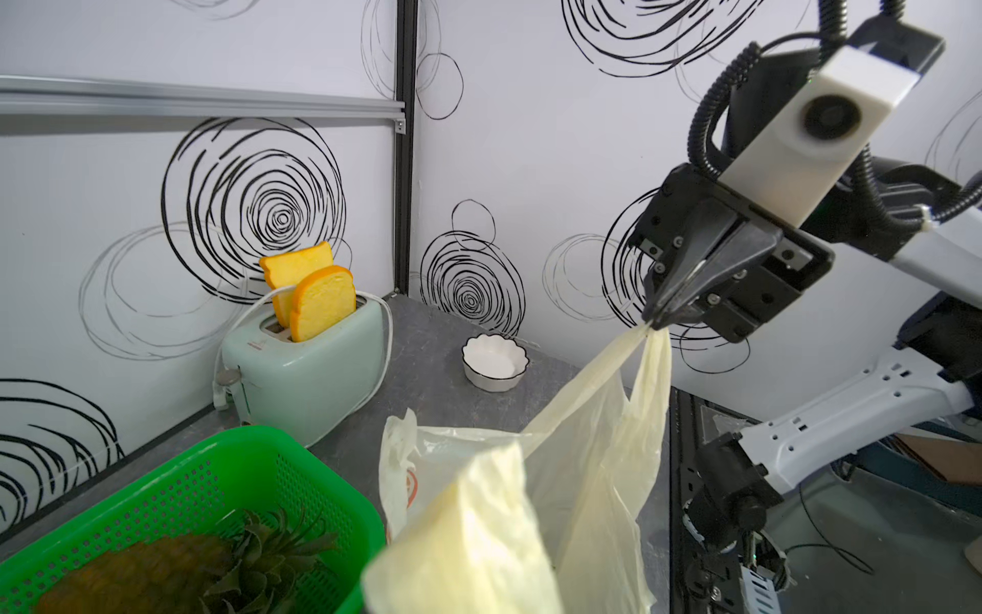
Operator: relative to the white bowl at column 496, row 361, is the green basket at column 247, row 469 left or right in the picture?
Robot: left
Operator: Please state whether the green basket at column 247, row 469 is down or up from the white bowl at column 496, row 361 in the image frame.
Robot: down
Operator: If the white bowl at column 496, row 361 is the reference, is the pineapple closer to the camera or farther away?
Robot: closer
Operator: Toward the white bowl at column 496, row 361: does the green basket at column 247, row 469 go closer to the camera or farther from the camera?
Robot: farther
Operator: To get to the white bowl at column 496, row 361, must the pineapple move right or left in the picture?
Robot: right
